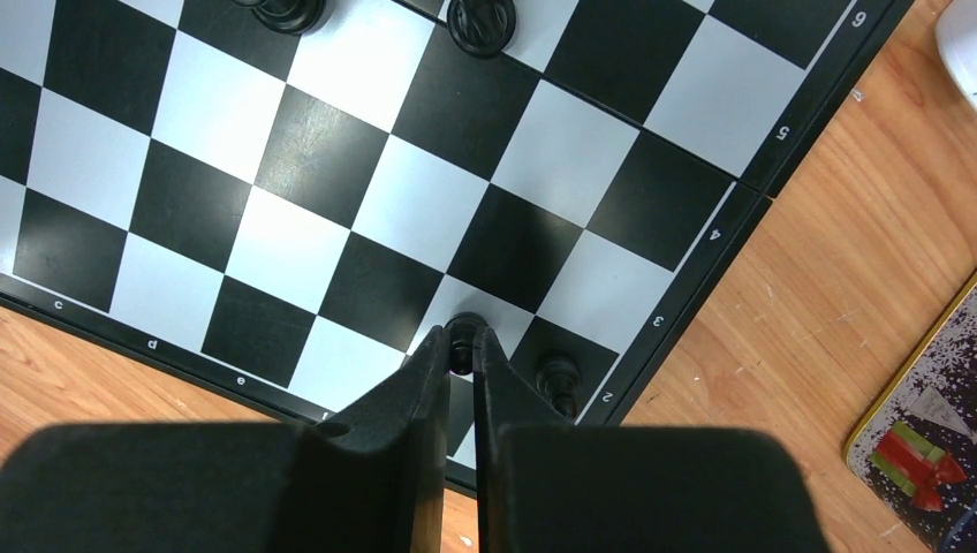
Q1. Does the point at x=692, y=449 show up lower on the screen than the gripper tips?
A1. Yep

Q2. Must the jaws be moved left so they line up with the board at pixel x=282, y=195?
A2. Yep

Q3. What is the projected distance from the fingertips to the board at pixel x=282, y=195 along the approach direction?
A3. 32mm

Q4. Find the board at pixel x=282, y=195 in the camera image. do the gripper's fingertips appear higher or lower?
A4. Lower

